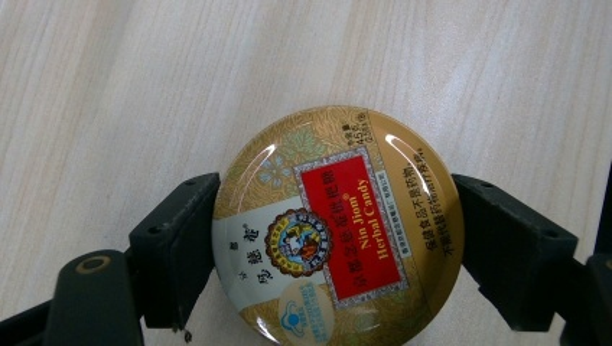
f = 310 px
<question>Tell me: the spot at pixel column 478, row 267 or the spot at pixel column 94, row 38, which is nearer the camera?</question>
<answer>the spot at pixel column 478, row 267</answer>
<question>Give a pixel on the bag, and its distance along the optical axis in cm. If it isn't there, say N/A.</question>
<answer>N/A</answer>
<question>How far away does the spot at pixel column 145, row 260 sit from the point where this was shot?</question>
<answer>6.5 centimeters</answer>
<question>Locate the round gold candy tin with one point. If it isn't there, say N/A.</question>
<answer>column 339, row 231</answer>
